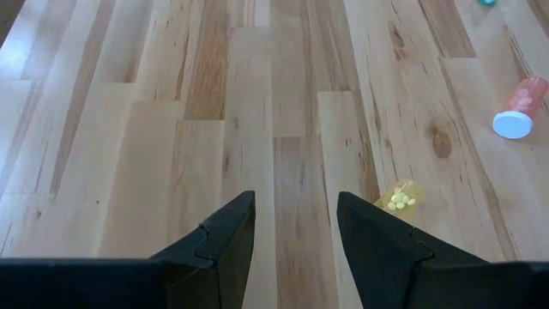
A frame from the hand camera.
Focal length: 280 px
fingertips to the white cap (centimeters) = 24.2
